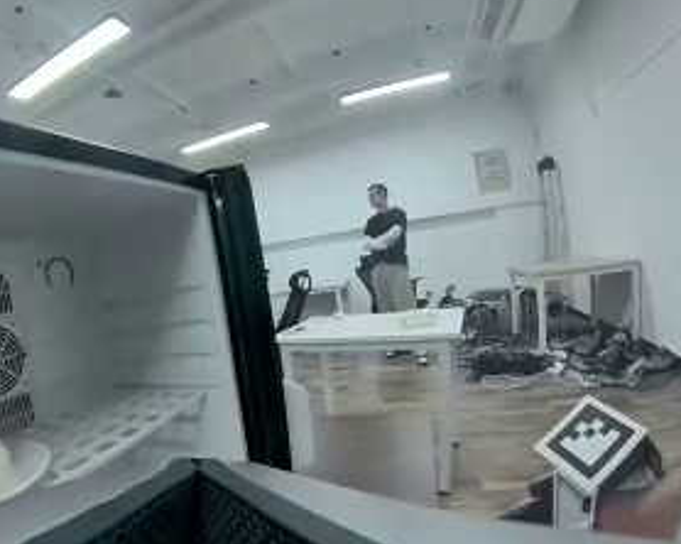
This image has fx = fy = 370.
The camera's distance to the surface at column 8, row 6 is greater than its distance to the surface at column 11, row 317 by 1.50m.
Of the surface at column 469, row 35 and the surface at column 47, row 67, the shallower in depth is the surface at column 47, row 67.
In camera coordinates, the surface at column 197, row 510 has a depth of 0.09m.
